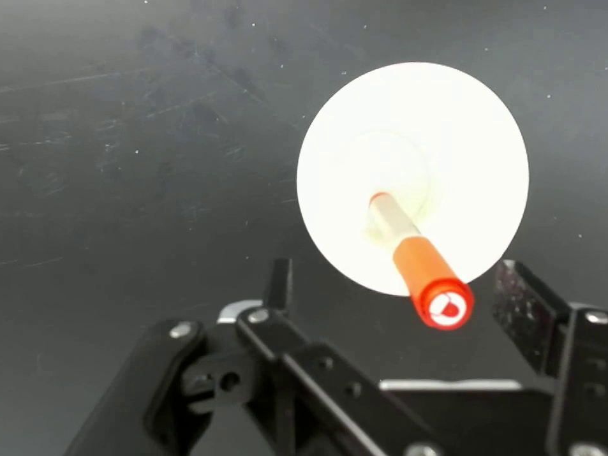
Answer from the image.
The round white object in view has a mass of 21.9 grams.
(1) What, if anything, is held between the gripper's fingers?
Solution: Nothing is clearly held between the gripper's fingers.
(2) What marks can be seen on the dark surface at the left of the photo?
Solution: The dark surface has pale scratches, small specks and faint smudges.
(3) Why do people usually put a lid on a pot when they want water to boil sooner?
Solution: A lid traps heat and steam, so the water heats up faster.
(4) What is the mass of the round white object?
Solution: The round white object has a mass of 21.9 grams.
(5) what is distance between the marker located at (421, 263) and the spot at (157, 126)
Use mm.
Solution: 195 mm
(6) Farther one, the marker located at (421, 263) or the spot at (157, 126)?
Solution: the spot at (157, 126)
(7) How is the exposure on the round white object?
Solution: Very bright and overexposed
